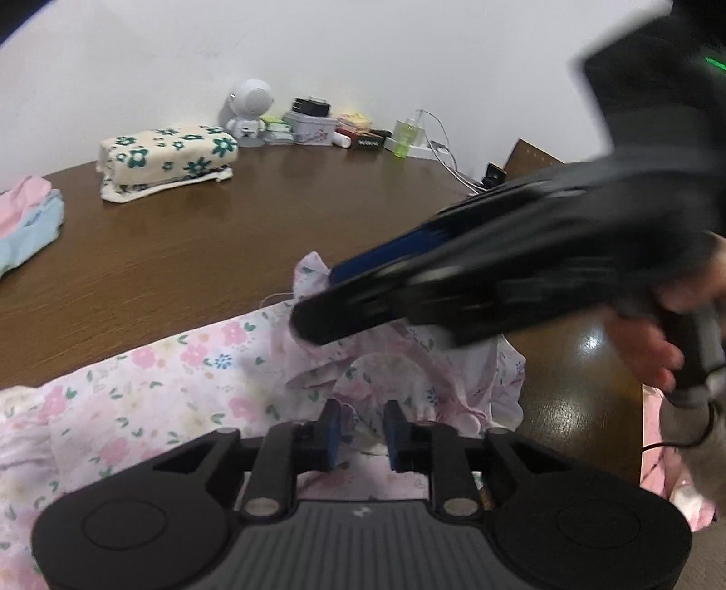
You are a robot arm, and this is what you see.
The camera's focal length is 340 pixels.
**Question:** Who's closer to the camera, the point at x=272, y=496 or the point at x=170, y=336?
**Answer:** The point at x=272, y=496 is closer to the camera.

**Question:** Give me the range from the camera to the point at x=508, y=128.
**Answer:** That's 47.9 in.

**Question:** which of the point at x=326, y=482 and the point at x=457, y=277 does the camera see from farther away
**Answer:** The point at x=326, y=482 is further.

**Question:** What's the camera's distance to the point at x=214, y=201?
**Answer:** Around 13.3 in.

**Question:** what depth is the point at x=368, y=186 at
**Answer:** Estimated at 19.8 in.

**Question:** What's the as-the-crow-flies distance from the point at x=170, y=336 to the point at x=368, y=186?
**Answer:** Best guess: 16.5 in.

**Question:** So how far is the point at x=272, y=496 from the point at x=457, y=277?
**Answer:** ~2.5 in

